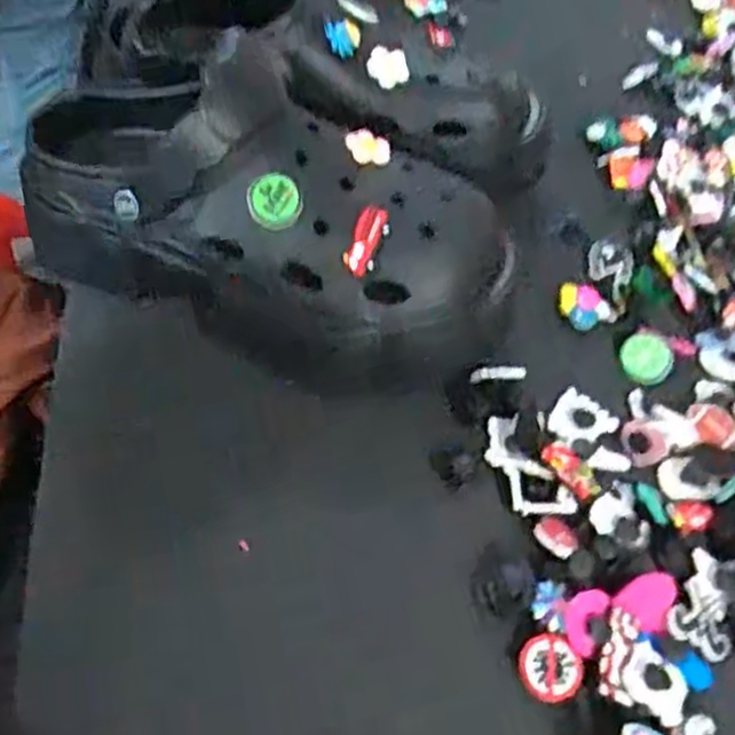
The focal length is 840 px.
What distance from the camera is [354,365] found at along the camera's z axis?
424 millimetres

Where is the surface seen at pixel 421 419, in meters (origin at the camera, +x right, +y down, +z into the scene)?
(0.026, 0.025, 0.429)

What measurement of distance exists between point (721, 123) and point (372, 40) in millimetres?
250

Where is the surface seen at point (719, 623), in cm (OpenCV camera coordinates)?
(14.9, 10.9, 38.5)

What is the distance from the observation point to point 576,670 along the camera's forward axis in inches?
14.30

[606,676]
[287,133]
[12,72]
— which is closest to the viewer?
[606,676]

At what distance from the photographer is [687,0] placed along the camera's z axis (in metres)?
0.686

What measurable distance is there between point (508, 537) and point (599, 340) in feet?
0.447

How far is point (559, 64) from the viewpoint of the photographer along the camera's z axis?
1.956ft

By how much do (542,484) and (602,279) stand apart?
0.151 metres

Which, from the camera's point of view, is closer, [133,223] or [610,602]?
[610,602]

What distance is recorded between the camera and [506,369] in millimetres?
439

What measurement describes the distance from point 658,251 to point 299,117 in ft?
0.757

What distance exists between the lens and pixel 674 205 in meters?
0.523

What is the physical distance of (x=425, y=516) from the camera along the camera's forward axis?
1.321ft

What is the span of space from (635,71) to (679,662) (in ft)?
1.392

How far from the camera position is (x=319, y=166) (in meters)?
0.412

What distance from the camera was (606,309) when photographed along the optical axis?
1.591 feet

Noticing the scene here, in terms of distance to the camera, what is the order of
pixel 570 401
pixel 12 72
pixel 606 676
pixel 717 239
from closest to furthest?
pixel 606 676 → pixel 570 401 → pixel 717 239 → pixel 12 72

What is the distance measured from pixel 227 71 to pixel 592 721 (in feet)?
1.050

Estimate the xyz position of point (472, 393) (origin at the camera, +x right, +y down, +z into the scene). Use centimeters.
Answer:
(5.2, 1.2, 43.4)

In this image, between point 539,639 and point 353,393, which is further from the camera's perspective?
point 353,393

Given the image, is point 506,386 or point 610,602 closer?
point 610,602
